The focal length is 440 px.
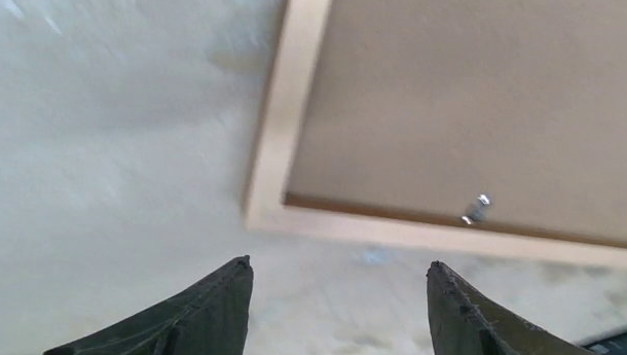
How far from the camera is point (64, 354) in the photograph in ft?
0.25

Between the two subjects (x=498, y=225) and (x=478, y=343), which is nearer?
(x=478, y=343)

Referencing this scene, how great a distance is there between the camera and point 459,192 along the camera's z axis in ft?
0.78

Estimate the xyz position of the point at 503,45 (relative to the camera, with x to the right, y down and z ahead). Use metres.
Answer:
(0.090, -0.062, 0.202)

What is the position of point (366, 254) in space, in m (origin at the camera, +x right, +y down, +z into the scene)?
(0.031, 0.045, 0.252)

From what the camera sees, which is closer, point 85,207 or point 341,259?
point 85,207

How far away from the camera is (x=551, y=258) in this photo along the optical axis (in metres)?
0.27

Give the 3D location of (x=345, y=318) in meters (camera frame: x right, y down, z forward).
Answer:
(0.021, 0.088, 0.272)

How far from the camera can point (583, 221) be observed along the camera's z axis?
10.27 inches

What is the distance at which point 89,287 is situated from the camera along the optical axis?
9.16 inches

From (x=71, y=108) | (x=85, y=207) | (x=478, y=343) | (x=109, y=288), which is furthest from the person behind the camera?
(x=109, y=288)

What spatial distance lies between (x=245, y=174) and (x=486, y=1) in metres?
0.14

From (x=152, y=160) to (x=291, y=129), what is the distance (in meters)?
0.06

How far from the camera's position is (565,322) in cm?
31.5

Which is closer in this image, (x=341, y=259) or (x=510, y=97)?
(x=510, y=97)

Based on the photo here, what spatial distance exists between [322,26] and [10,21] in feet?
0.38

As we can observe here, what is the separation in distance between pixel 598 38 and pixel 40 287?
0.30m

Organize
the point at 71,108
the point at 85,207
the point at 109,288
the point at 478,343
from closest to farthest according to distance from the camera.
the point at 478,343 → the point at 71,108 → the point at 85,207 → the point at 109,288

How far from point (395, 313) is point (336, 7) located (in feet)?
0.61

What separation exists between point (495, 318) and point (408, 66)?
0.464 feet

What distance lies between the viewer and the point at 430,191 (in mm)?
236

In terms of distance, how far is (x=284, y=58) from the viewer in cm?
19.1

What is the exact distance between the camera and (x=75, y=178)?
206 millimetres
